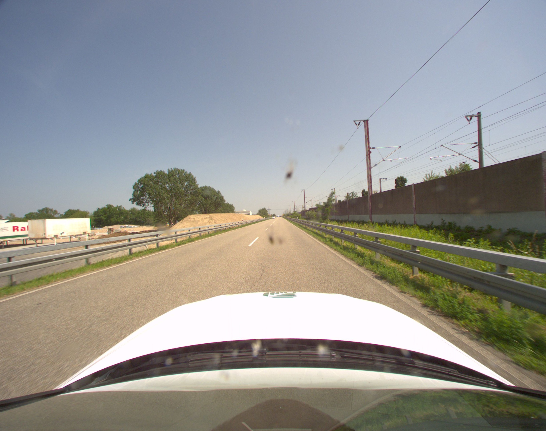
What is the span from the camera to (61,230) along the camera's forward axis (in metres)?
32.7

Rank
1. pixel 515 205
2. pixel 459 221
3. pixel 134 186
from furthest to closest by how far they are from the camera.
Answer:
pixel 134 186 > pixel 459 221 > pixel 515 205

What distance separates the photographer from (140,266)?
22.1 ft

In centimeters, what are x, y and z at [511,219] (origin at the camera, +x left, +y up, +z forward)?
(-1024, -22, 892)

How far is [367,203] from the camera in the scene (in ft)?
77.7

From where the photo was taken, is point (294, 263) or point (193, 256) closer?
point (294, 263)

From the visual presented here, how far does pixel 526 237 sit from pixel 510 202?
1.72 meters

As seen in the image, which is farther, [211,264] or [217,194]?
[217,194]

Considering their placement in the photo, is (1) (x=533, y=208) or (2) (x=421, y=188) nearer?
(1) (x=533, y=208)

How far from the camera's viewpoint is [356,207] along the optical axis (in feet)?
88.4

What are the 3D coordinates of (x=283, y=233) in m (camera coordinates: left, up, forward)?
(-0.60, -1.66, 18.06)

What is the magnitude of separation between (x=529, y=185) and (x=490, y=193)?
151 cm

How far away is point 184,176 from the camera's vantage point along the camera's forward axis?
3716cm

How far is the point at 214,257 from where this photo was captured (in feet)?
25.3

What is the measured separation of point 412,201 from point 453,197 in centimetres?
370

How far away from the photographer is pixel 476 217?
10.5m

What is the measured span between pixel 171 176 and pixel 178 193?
202 inches

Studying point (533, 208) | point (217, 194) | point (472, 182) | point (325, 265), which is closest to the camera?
point (325, 265)

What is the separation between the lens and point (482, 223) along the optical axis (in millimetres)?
10189

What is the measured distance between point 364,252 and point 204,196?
5686 cm

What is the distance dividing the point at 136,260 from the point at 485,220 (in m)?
15.8

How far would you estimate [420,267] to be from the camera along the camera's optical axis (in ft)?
14.4

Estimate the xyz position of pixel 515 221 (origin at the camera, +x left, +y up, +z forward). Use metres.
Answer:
(-10.24, -0.32, 8.77)
